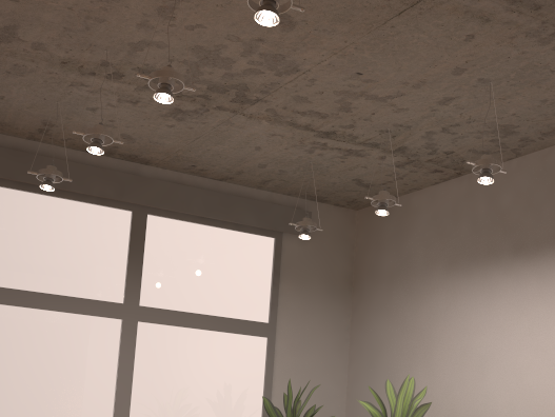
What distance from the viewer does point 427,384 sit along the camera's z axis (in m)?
5.65

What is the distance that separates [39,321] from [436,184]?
2.60 meters

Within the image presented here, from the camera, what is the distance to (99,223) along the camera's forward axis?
19.2ft

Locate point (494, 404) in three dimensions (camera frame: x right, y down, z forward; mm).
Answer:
(1216, 1097, 5078)

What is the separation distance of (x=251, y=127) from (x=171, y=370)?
1696 millimetres

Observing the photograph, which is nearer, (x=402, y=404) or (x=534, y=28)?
(x=534, y=28)

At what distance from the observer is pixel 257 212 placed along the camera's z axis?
20.8 feet

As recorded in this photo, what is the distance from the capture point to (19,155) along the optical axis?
18.5 feet

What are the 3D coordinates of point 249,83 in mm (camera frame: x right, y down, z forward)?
(-132, -591, 4573)

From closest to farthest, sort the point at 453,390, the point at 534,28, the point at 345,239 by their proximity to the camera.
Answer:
the point at 534,28 < the point at 453,390 < the point at 345,239

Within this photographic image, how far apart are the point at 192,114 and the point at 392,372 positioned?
2190 mm

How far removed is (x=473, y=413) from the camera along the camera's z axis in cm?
522

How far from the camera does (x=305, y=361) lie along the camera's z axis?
6.35 meters

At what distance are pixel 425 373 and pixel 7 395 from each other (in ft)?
8.22

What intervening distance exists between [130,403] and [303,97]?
2.28 meters

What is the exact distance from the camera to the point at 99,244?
5.82 metres

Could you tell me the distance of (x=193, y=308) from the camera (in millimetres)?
6027

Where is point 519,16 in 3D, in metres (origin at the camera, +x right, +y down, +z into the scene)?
(0.94, -0.74, 3.66)

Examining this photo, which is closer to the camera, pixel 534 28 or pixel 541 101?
pixel 534 28

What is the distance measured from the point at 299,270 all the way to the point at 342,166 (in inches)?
39.6

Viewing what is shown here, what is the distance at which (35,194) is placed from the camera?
224 inches

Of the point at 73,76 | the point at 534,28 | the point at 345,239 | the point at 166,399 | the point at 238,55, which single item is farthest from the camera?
the point at 345,239
